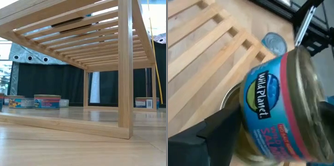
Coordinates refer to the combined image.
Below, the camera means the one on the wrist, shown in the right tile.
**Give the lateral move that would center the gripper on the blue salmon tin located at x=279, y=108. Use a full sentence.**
The side-to-side move that centers the gripper on the blue salmon tin located at x=279, y=108 is 0.3 centimeters to the left.

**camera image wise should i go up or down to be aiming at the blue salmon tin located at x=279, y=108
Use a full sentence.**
To point straight at the blue salmon tin located at x=279, y=108, the robot's hand shifts in its camera picture up.

